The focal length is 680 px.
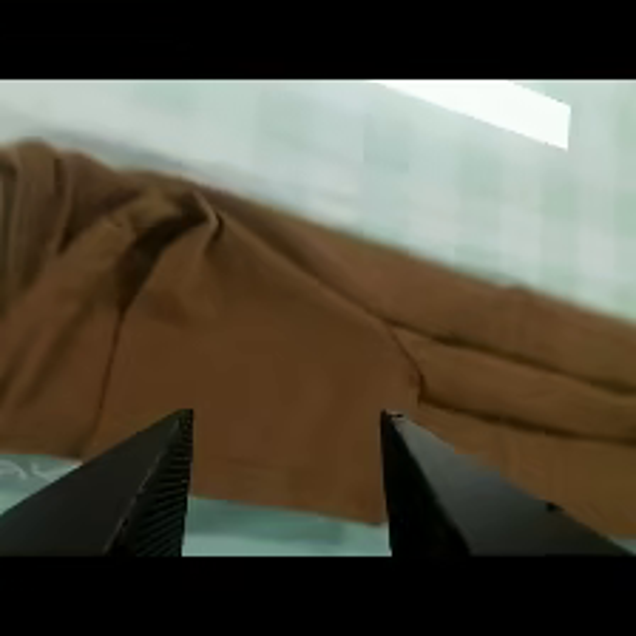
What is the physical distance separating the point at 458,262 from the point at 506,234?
0.052m

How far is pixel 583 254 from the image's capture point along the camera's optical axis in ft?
1.736

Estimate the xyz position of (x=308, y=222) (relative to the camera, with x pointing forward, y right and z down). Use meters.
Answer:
(0.427, 0.007, -0.067)

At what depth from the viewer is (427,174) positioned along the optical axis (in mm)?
477

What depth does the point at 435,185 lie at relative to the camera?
18.84 inches

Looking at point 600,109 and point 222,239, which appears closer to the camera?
point 222,239

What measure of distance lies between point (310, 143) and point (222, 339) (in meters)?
0.145

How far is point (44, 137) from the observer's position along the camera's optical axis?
371 mm

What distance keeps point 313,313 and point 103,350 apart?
0.127 meters

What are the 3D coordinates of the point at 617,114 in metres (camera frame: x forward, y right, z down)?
(0.568, 0.267, -0.179)

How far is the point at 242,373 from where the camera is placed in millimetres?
393

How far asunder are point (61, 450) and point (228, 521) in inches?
3.86

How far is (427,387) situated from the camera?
0.443 m

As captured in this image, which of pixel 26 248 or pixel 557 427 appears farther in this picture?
pixel 557 427

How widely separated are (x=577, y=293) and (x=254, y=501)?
0.300 m

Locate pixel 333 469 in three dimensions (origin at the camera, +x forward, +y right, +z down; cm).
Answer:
(40.6, 2.2, 8.4)

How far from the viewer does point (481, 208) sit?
49.2 cm

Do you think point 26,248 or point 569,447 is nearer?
point 26,248

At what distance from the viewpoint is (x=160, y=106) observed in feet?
1.319

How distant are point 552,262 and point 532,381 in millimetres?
99

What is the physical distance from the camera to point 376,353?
0.427m
